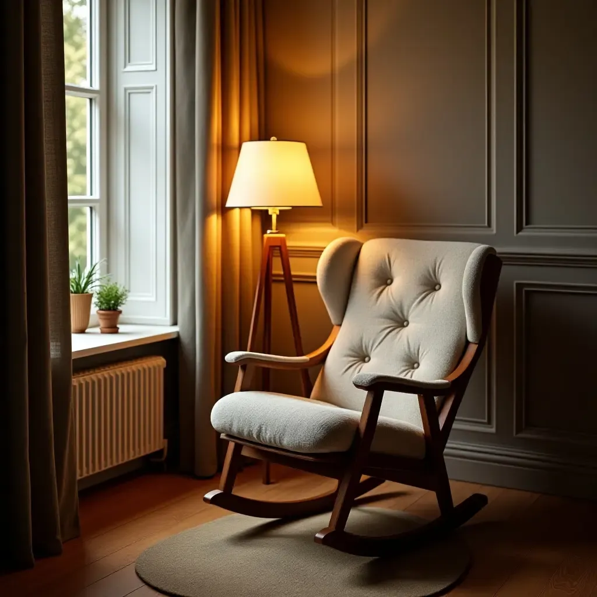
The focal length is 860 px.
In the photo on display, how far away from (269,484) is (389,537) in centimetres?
87

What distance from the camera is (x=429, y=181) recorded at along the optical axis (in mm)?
3588

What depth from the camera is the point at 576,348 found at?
333 centimetres

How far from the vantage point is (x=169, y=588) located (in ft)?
8.04

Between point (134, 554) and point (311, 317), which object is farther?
point (311, 317)

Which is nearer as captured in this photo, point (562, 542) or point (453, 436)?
point (562, 542)

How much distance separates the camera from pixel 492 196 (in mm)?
3445

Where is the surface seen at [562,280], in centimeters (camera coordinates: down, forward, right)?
(-7, 332, 102)

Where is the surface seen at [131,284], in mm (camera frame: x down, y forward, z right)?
(-61, 3814, -740)

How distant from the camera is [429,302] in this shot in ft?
10.2

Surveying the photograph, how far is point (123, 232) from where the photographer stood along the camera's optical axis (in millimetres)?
3799

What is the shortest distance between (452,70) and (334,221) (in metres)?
0.81

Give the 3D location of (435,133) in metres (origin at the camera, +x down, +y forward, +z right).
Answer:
(-0.68, 3.56, 0.57)

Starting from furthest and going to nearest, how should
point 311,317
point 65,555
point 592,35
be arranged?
point 311,317 → point 592,35 → point 65,555

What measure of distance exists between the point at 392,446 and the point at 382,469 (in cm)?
8

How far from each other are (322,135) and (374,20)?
1.75 ft

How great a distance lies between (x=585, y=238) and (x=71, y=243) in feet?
6.90

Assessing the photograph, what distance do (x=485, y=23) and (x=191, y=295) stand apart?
1.61m

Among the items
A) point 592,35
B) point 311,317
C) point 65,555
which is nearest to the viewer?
point 65,555

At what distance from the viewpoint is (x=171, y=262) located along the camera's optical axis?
3701 mm

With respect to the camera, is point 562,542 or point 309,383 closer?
point 562,542

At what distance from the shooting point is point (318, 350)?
10.8ft

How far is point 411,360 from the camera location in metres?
3.09
